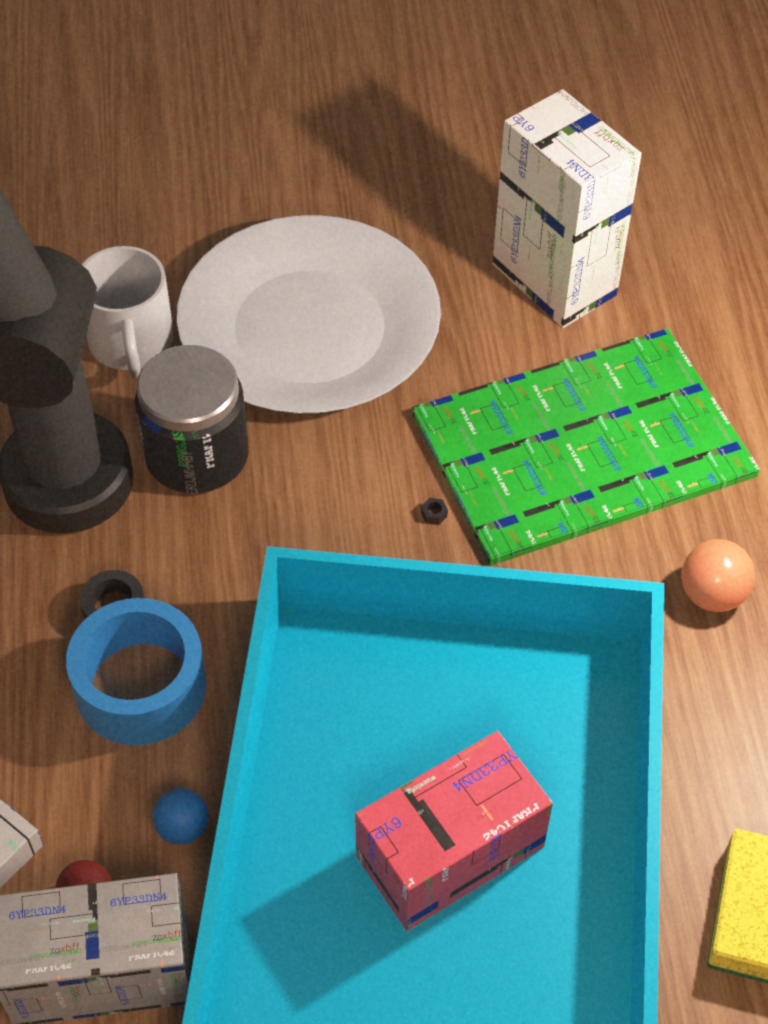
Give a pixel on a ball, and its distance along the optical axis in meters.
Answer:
(180,816), 1.199 meters

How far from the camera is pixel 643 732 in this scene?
1.237 metres

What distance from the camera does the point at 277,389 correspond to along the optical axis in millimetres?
1461

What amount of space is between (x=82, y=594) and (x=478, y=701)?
1.050ft

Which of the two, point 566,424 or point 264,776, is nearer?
point 264,776

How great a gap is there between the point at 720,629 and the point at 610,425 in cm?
20.8

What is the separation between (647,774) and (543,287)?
50.0cm

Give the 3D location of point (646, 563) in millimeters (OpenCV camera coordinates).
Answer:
(212, 42, 1370)

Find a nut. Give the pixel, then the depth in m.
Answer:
(434,505), 1.396 m

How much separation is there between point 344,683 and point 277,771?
8.9 cm

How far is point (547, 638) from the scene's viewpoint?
132.6 cm

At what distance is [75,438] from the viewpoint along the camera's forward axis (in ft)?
4.351

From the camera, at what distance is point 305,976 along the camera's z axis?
116.9 cm

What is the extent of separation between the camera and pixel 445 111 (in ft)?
5.506

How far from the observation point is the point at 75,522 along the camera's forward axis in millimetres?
1369

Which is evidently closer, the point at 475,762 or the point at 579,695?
the point at 475,762

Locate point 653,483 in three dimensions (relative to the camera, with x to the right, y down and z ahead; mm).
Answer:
(223, -24, 1403)

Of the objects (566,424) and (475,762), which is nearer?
(475,762)

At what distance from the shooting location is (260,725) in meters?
1.275
